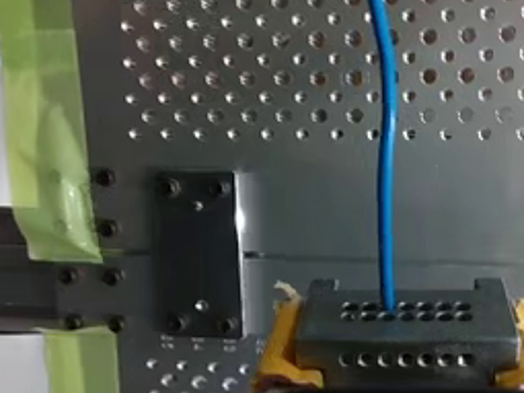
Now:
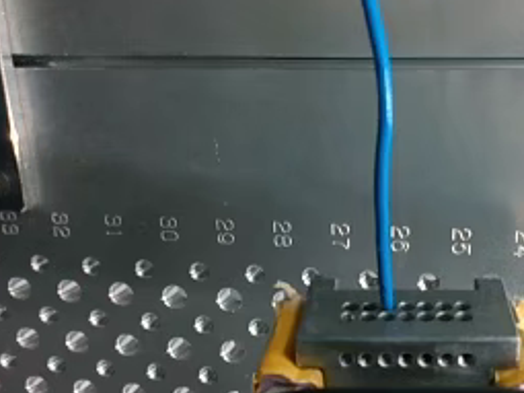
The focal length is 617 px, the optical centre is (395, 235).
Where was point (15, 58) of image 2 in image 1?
[246, 253]
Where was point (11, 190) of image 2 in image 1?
[238, 327]
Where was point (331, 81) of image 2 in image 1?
[426, 271]
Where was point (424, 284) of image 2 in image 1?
hidden
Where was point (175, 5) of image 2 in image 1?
[341, 230]
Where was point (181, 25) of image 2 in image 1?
[344, 240]
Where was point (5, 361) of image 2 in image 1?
out of view
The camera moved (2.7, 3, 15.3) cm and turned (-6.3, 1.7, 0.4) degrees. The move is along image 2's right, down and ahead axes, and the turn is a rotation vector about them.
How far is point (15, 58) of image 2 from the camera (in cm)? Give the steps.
Same point in image 1: (246, 253)
Lens distortion: small
Corrected for the turn = (246, 253) rotated by (6.3, -1.7, -0.4) degrees = (226, 186)
Disparity in x = 226 - 15 = 211 px
Pixels from centre = 226 - 395 = -169 px
Depth = (focal length * move right - pixels from centre * move ahead) / disparity = (617 * 2.7 - (-169) * 15.3) / 211 = (1665.9 - (-2585.7)) / 211 = 4251.6 / 211 = 20.1 cm
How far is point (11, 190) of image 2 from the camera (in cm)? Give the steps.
Same point in image 1: (238, 327)
Lens distortion: small
Corrected for the turn = (238, 327) rotated by (6.3, -1.7, -0.4) degrees = (220, 260)
Disparity in x = 220 - 11 = 209 px
Pixels from centre = 220 - 395 = -175 px
Depth = (focal length * move right - pixels from centre * move ahead) / disparity = (617 * 2.7 - (-175) * 15.3) / 209 = (1665.9 - (-2677.5)) / 209 = 4343.4 / 209 = 20.8 cm
